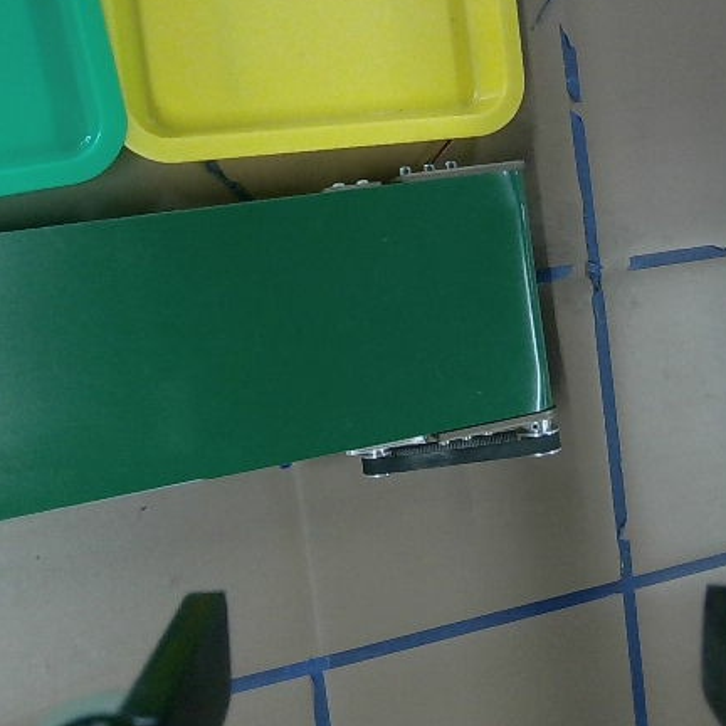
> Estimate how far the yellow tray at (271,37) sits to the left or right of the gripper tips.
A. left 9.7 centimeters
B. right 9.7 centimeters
A.
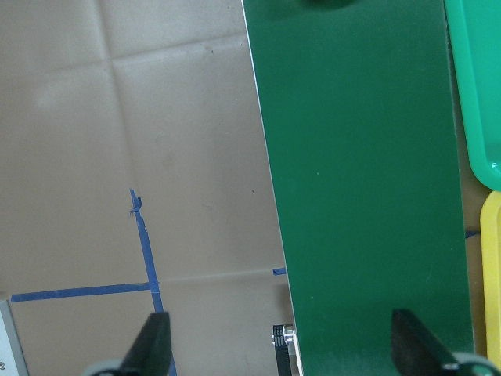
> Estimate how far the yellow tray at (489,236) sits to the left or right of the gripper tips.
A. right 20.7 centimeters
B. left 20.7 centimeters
A.
